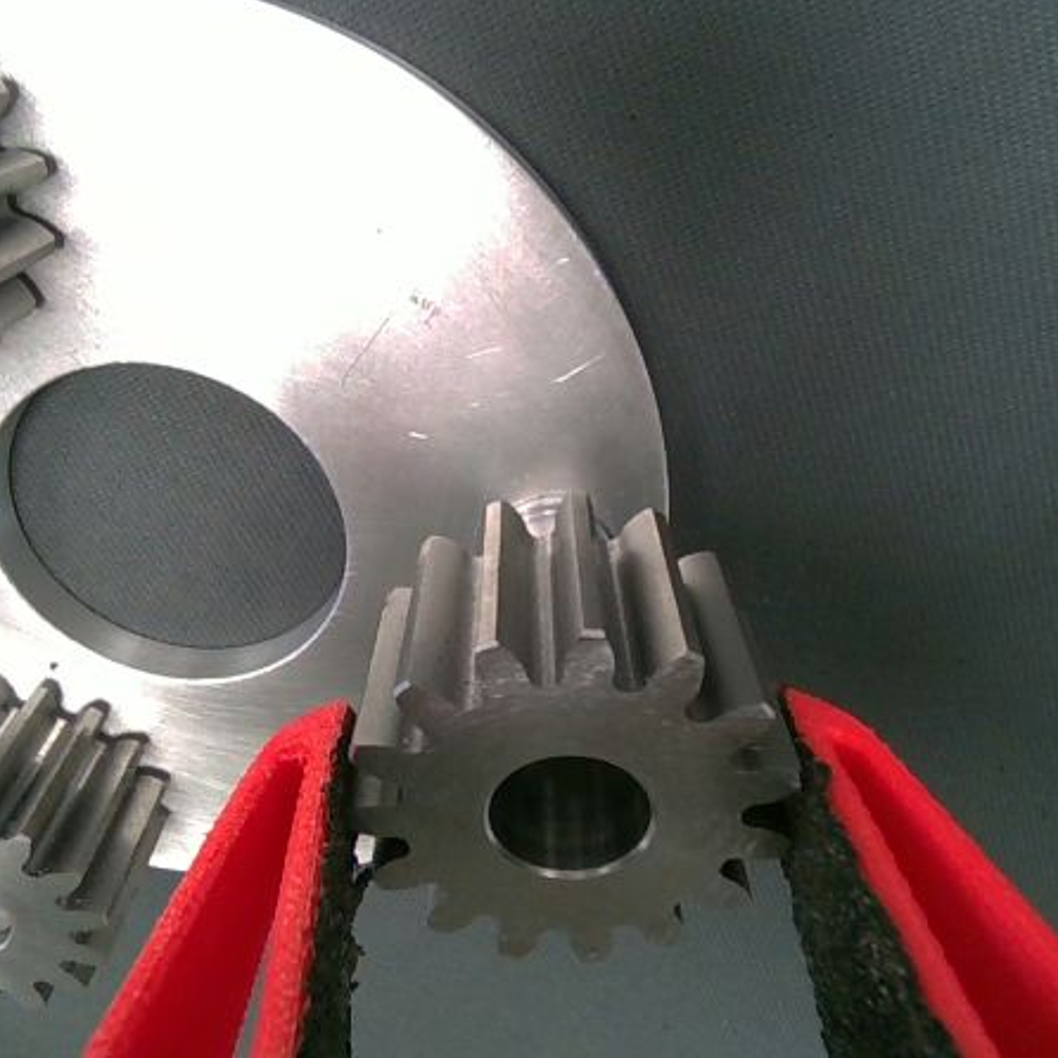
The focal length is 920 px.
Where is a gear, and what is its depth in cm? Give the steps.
Location: (501, 708)
Opposite edges: (357, 815), (749, 652)
Apparent size = sqrt((749 - 357)^2 + (815 - 652)^2) = 425 px
Physical size: about 3.9 cm
Depth = focal length * physical size / apparent size = 920 * 3.9 / 425 = 8.4 cm
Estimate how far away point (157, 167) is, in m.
0.102
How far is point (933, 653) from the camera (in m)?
0.138
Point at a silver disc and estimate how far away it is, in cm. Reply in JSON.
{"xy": [295, 228], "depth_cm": 10.5}
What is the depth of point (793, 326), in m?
0.114
